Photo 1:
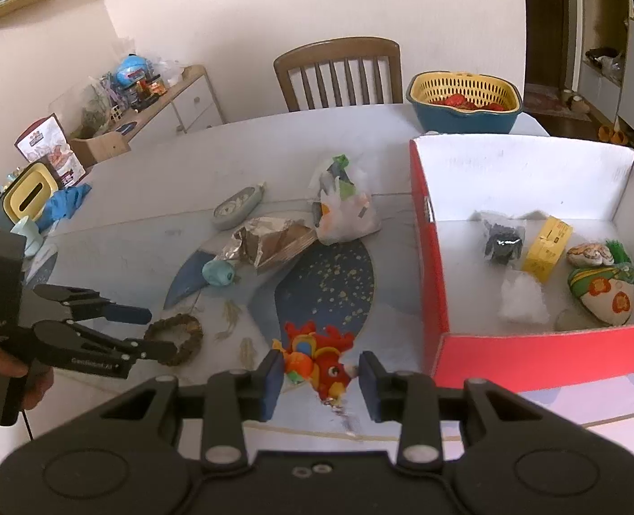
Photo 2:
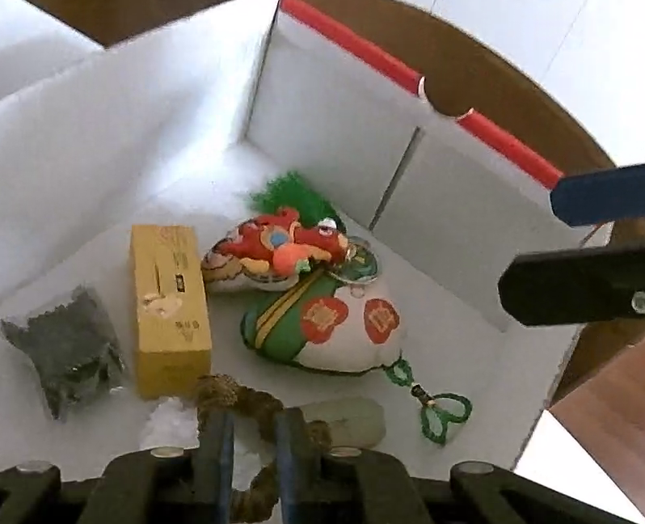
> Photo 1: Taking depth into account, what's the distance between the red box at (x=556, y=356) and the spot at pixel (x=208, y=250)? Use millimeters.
Straight line: 399 millimeters.
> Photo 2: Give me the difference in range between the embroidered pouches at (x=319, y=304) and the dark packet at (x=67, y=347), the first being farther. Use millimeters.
Something like 36 millimeters.
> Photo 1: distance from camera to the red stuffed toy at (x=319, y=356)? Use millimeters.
It's 143 millimeters away.
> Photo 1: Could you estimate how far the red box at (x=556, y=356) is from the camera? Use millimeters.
165 millimeters.
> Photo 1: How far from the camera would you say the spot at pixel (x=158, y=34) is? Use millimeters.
1079 millimeters from the camera.
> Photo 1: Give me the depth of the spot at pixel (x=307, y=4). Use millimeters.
Approximately 981 millimeters.
